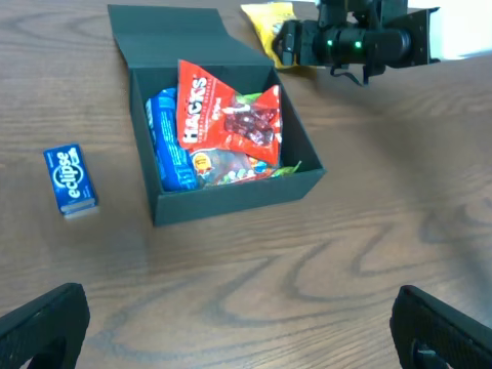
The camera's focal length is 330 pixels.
**Question:** With the camera at the origin and axes x right, y down, z forward, what are the coordinates of the blue Eclipse gum pack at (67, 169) in cm?
**Answer:** -19.3, -1.7, 37.6

